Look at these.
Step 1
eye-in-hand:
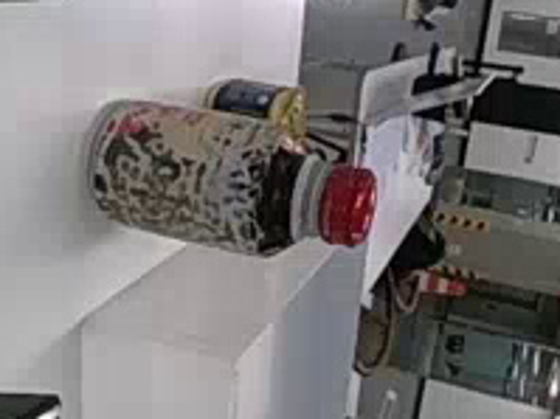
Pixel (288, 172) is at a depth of 27.1 centimeters.
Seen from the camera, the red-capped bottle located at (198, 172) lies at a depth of 27.3 centimeters.
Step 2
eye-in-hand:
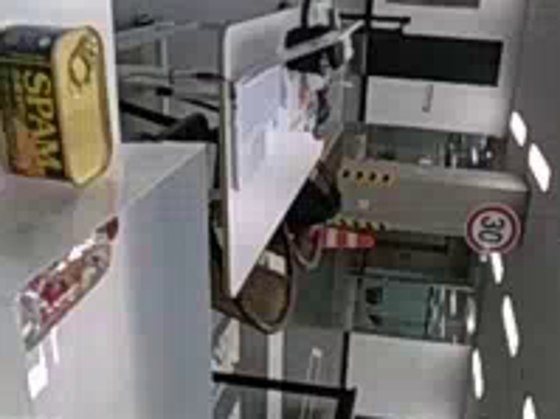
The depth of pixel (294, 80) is 171.9 centimeters.
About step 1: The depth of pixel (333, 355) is 56.7 centimeters.
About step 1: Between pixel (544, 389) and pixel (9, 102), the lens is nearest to pixel (9, 102).
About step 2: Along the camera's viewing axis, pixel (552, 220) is 642.7 centimeters out.
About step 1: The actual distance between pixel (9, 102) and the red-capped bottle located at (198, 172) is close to 7.8 centimeters.
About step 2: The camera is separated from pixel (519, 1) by 852.8 centimeters.
